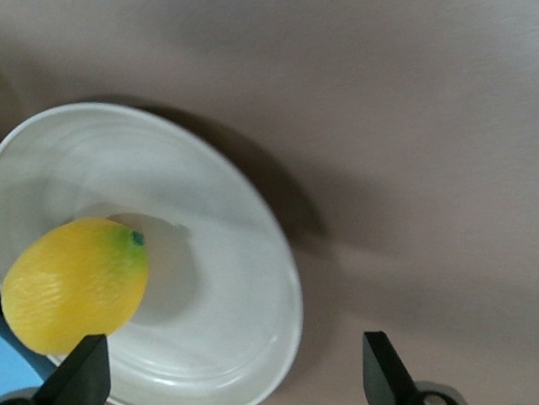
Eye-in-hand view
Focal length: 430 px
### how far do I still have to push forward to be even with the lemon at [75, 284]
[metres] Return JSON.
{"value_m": 0.049}

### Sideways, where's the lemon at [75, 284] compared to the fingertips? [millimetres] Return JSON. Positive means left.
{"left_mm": 82}

